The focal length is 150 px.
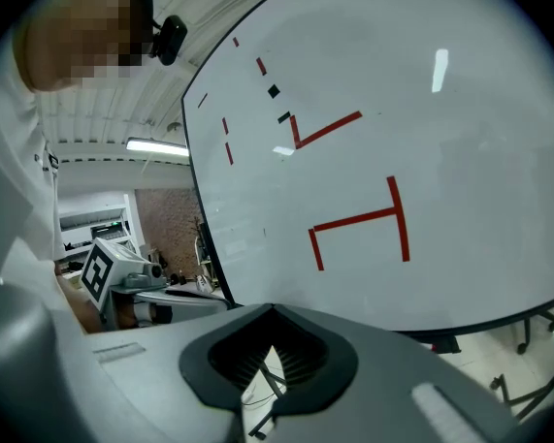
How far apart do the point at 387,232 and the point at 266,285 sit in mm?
294

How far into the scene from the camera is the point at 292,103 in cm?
22.6

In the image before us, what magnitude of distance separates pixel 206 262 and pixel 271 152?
2932 millimetres

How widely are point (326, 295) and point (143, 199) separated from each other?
21.572 ft

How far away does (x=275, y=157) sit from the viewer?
271 millimetres

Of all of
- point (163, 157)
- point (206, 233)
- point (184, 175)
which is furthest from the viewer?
point (184, 175)

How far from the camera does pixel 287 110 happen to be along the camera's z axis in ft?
0.77

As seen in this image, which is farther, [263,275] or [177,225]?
[177,225]

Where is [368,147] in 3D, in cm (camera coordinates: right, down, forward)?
(12.8, -10.5, 17.7)

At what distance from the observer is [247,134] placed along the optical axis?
0.981 feet

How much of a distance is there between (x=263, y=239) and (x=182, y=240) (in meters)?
3.90

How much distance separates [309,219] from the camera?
25.4cm

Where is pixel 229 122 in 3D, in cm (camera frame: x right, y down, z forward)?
(-11.9, -25.4, 32.6)

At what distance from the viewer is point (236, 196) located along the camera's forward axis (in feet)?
1.17

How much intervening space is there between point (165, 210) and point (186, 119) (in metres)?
4.25

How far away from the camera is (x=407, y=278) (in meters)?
0.17

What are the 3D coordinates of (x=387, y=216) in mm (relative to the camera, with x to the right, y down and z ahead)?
(156, -9, 179)

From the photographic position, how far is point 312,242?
0.842 feet

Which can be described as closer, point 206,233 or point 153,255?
point 206,233

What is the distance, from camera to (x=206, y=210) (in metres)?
0.46

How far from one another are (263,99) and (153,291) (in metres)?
0.38

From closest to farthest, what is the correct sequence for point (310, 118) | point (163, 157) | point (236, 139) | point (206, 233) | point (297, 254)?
point (310, 118)
point (297, 254)
point (236, 139)
point (206, 233)
point (163, 157)

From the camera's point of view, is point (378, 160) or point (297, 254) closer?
point (378, 160)
